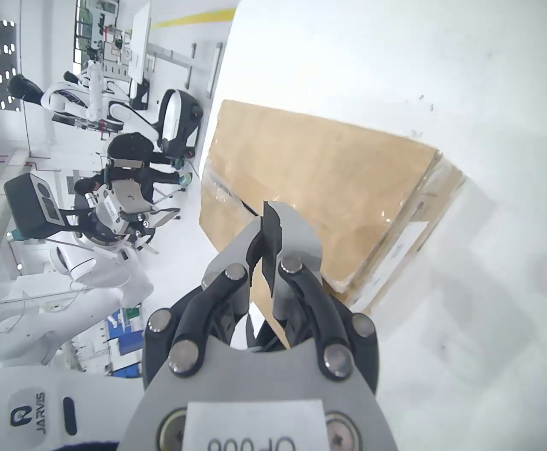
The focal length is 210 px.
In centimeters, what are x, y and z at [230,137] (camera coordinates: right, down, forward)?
(-4.6, -11.6, 29.0)

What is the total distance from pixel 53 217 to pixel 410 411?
530 millimetres

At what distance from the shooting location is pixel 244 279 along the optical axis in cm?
8.3

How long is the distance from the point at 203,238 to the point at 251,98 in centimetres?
194.5

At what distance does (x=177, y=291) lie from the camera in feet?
9.706

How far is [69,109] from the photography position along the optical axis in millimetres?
1458

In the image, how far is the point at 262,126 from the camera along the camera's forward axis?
235mm

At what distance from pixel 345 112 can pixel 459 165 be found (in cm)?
18.1

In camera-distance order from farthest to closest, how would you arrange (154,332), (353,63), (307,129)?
(353,63) → (307,129) → (154,332)

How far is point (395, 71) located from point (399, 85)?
22mm

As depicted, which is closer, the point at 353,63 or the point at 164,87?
the point at 353,63

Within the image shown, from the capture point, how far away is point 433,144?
9.19 inches

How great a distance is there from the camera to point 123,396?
1.412 feet

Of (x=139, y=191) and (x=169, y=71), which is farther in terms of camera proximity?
(x=169, y=71)

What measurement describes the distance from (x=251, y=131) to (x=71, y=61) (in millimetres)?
7235

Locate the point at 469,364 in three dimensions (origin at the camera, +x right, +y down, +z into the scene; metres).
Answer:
(0.249, 0.172, 0.213)

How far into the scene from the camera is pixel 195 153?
2.348 metres

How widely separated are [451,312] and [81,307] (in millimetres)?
708

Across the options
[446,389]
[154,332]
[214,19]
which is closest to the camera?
[154,332]

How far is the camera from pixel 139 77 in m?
1.603

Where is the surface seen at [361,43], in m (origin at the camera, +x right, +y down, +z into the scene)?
(0.154, -0.271, 0.291)

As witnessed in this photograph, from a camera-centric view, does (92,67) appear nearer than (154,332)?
No

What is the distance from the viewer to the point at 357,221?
147 mm
